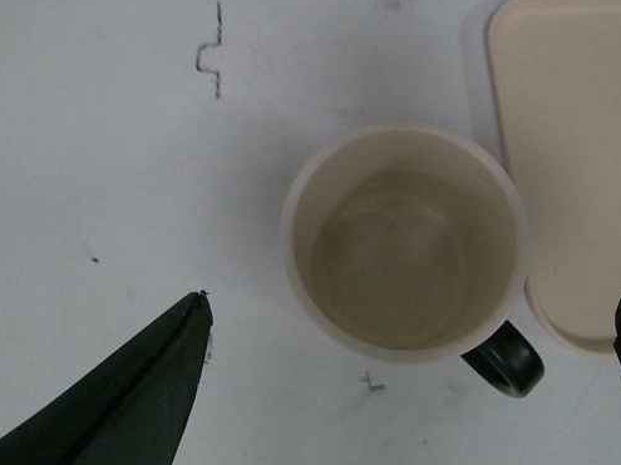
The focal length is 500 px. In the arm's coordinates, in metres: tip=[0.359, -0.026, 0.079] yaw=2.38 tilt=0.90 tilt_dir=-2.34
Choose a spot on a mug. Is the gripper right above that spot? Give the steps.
Mug: pixel (405, 245)
Spot straight below the gripper: (362, 342)
Gap right in the picture ~ 0.023 m
Gap up in the picture ~ 0.052 m
Picture right, in the arm's axes = (cos(yaw), sin(yaw)) = (cos(2.38), sin(2.38)) = (-0.724, 0.690)
Picture up, in the arm's axes = (-sin(yaw), cos(yaw)) = (-0.690, -0.724)
Move = gap right * picture right + gap up * picture up = 0.023 * (-0.724, 0.690) + 0.052 * (-0.690, -0.724) = (-0.053, -0.022) m
New position = tip + move = (0.359, -0.026) + (-0.053, -0.022) = (0.306, -0.048) m
Length of the move = sqrt((-0.053)**2 + (-0.022)**2) = 0.057 m
Lined up (within 0.02 m)? 0.057 >= 0.02, so no
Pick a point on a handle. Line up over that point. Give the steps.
Handle: pixel (506, 360)
Spot straight below the gripper: (362, 342)
Gap right in the picture ~ 0.054 m
Gap up in the picture ~ -0.010 m
Picture right, in the arm's axes = (cos(yaw), sin(yaw)) = (cos(2.38), sin(2.38)) = (-0.724, 0.690)
Picture up, in the arm's axes = (-sin(yaw), cos(yaw)) = (-0.690, -0.724)
Move = gap right * picture right + gap up * picture up = 0.054 * (-0.724, 0.690) + (-0.010) * (-0.690, -0.724) = (-0.032, 0.044) m
New position = tip + move = (0.359, -0.026) + (-0.032, 0.044) = (0.327, 0.018) m
Length of the move = sqrt((-0.032)**2 + 0.044**2) = 0.054 m
Already lined up (within 0.02 m)? 0.054 >= 0.02, so no
